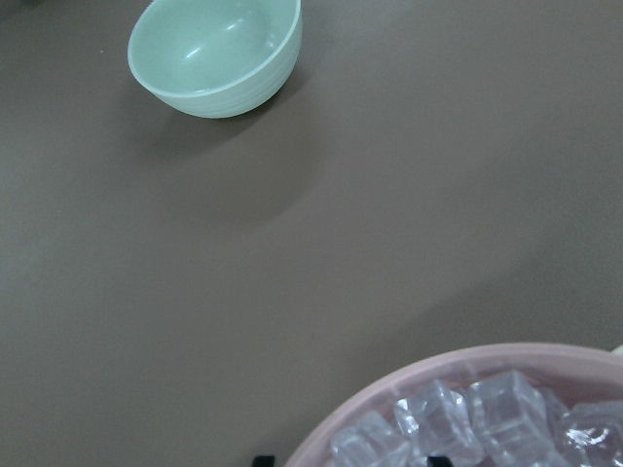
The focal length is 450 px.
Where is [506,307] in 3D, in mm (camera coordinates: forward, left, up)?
(252, -108, -42)

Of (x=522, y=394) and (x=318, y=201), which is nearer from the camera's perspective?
(x=522, y=394)

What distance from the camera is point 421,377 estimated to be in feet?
0.561

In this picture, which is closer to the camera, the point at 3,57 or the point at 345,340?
the point at 345,340

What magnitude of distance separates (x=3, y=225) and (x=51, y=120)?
106 mm

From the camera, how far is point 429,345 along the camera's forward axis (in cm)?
25.3

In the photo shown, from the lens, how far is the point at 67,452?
27.7 cm

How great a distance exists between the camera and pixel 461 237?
274mm

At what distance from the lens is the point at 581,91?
0.972ft

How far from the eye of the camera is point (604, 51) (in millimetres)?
305

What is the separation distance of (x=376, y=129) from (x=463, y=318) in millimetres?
145

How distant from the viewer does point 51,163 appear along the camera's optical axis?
387mm

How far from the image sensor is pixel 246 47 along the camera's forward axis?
37.8cm

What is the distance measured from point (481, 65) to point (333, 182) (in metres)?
0.137

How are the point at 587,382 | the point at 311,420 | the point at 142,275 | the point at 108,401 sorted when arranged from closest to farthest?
the point at 587,382 < the point at 311,420 < the point at 108,401 < the point at 142,275

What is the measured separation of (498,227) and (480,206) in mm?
17

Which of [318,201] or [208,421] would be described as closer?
[208,421]

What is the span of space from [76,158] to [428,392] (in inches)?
13.63

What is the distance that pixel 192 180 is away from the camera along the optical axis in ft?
1.123

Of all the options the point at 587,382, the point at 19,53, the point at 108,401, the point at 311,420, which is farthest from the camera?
the point at 19,53

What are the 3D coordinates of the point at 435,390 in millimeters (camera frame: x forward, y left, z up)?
(171, -47, -60)

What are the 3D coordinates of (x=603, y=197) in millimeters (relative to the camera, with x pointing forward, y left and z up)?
(265, -171, 21)

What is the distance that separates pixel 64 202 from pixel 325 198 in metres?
0.217
